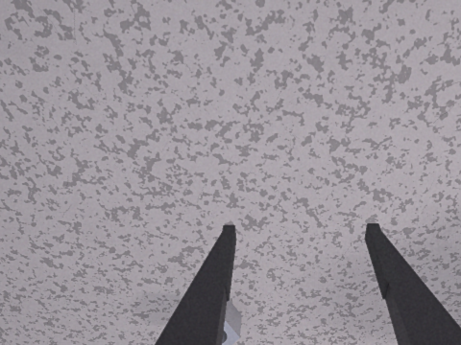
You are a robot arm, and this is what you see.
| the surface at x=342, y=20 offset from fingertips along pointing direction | 7.7 centimeters |
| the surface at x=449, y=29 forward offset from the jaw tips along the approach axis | 7.7 centimeters |
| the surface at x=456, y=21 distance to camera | 18.6 centimeters |
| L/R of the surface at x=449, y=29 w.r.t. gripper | right |
